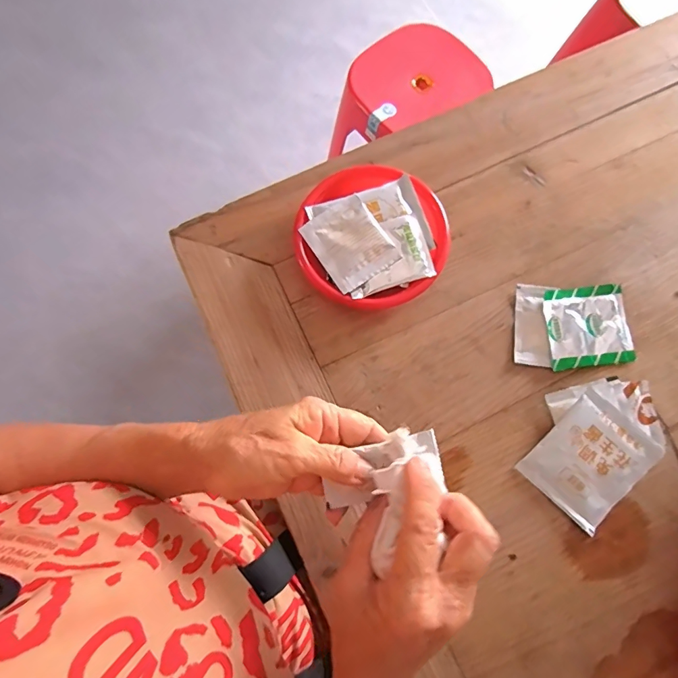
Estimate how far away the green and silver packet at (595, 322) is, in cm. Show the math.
Endpoints: (546, 334), (628, 325)
Physical size ≈ 7.5 cm
Size in pixels = √((628 − 546)² + (334 − 325)²) = 82 px
Focal length ≈ 430 px
Depth = focal length × physical size / size in pixels = 430 × 7.5 / 82 = 39.3 cm
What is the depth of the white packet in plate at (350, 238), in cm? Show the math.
Endpoints: (325, 211), (374, 276)
Physical size ≈ 7.5 cm
Size in pixels = √((374 − 325)² + (276 − 211)²) = 81 px
Depth = focal length × physical size / size in pixels = 430 × 7.5 / 81 = 39.8 cm
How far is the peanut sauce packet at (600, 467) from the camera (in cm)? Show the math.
Endpoints: (645, 382), (544, 494)
Physical size ≈ 12.9 cm
Size in pixels = √((645 − 544)² + (494 − 382)²) = 151 px
Depth = focal length × physical size / size in pixels = 430 × 12.9 / 151 = 36.7 cm
